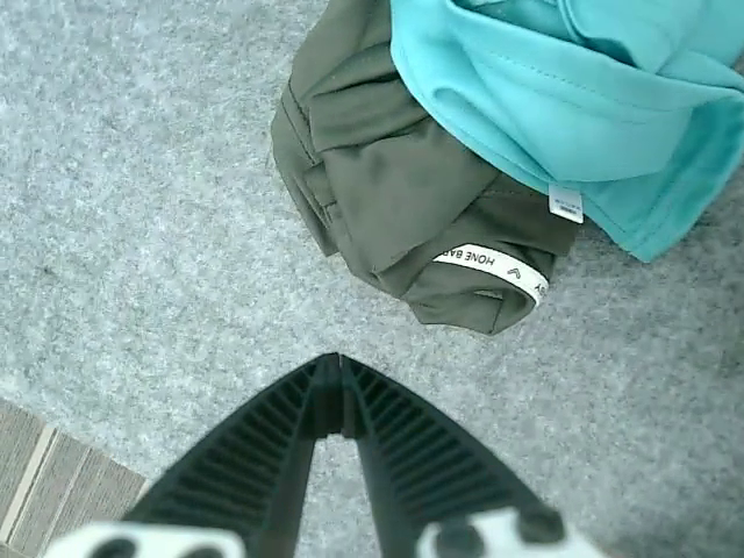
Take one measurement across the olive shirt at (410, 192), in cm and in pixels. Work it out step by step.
Actual span ≈ 14.5 cm
Endpoints: (296, 54), (517, 321)
Span in pixels = √((517 − 296)² + (321 − 54)²) = 347 px
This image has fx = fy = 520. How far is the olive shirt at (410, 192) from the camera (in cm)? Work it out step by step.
Distance = focal length × actual span / span in pixels = 520 × 14.5 / 347 = 21.7 cm
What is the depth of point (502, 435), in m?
0.251
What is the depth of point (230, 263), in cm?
25.1
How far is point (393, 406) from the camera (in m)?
0.110
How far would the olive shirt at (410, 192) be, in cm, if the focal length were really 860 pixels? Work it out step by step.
Distance = focal length × actual span / span in pixels = 860 × 14.5 / 347 = 35.9 cm
